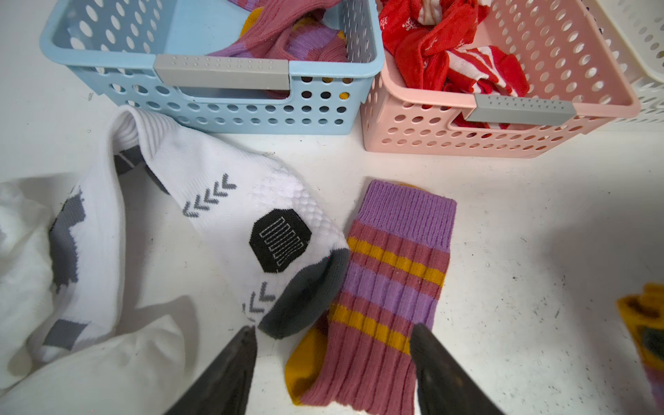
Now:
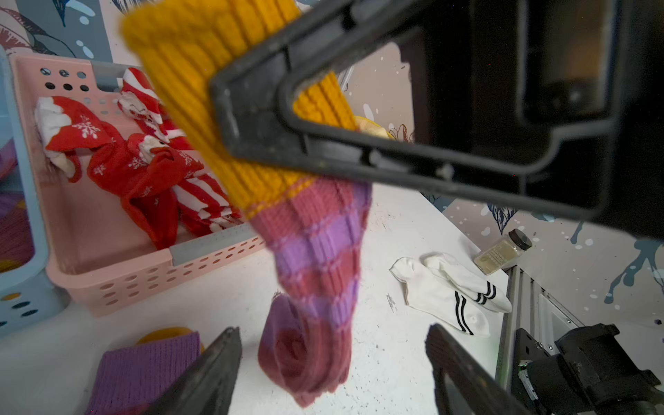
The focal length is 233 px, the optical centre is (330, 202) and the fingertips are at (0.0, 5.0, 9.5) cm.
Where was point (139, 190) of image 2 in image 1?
[426, 42]
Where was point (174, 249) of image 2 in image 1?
[479, 98]
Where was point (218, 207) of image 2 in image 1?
[496, 82]
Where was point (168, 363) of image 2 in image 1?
[426, 214]
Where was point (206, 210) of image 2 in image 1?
[480, 82]
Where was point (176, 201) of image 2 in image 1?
[448, 67]
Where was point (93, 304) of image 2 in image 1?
[376, 134]
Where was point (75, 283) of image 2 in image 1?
[400, 94]
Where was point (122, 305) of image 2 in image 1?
[387, 149]
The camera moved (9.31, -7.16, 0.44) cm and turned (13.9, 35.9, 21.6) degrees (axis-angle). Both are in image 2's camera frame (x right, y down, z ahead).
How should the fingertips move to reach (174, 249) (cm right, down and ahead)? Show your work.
In image 1: (479, 98)
Lens distortion: small
Without the rotation = (479, 98) rotated by (-13.9, -35.9, -21.6) degrees = (286, 156)
Shift in x = 286 - 174 = 112 px
Pixels from centre = 286 - 330 = -44 px
Depth = (focal length · move right - pixels from centre · move ahead) / shift = (233 · 9.31 - (-44) · 0.44) / 112 = (2169.23 - (-19.36)) / 112 = 2188.59 / 112 = 19.5 cm
Right of the camera ≈ -13.0 cm
Down from the camera ≈ 3.7 cm
Offset = (right, down, depth) - fingertips = (-13.0, 3.7, 19.5) - (0.0, 5.0, 9.5) = (-13.0, -1.3, 10.0) cm
Between the fingers? no
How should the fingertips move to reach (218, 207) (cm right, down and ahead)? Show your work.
In image 1: (496, 82)
Lens distortion: small
Without the rotation = (496, 82) rotated by (-13.9, -35.9, -21.6) degrees = (293, 143)
Shift in x = 293 - 218 = 75 px
Pixels from centre = 293 - 330 = -37 px
Depth = (focal length · move right - pixels from centre · move ahead) / shift = (233 · 9.31 - (-37) · 0.44) / 75 = (2169.23 - (-16.28)) / 75 = 2185.51 / 75 = 29.1 cm
Right of the camera = (x - centre x) · depth / focal length = (218 - 330) · 29.1 / 233 = -14.0 cm
Down from the camera = (y - centre y) · depth / focal length = (207 - 202) · 29.1 / 233 = 0.6 cm
Offset = (right, down, depth) - fingertips = (-14.0, 0.6, 29.1) - (0.0, 5.0, 9.5) = (-14.0, -4.4, 19.6) cm
Between the fingers? no
